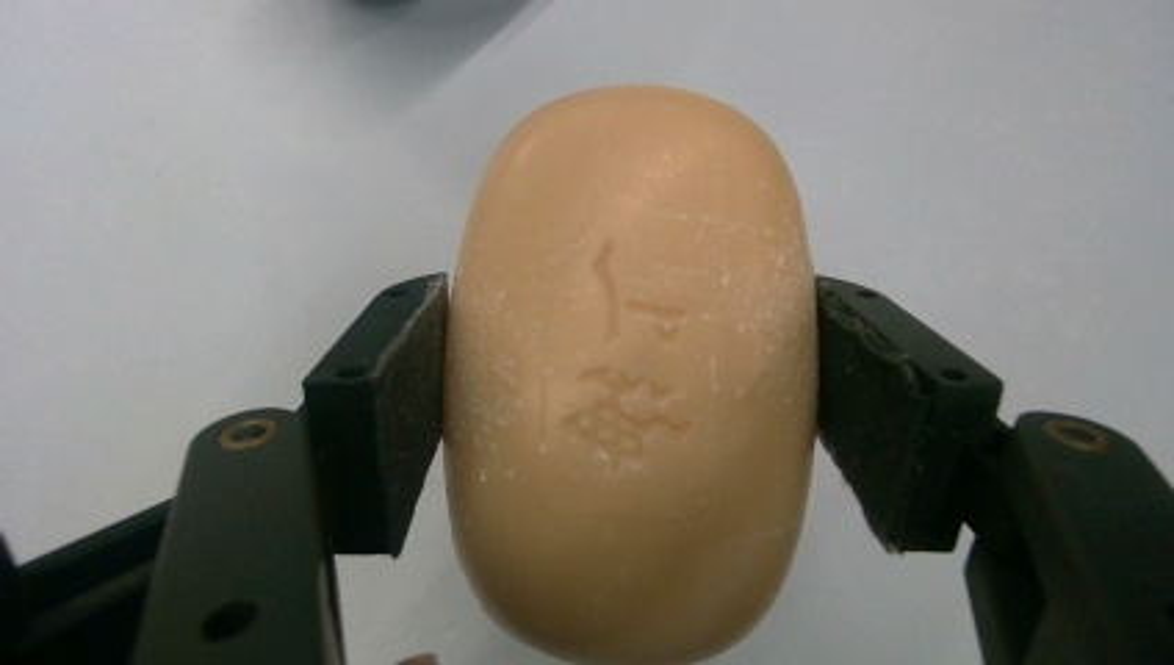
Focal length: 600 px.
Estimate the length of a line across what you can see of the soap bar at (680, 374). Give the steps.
Actual span ≈ 5.3 cm
Opposite edges: (447, 374), (815, 374)
Span in the image = 815 − 447 = 368 px
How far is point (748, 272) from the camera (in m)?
0.079
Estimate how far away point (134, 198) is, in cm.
20.6
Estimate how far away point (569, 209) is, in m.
0.081
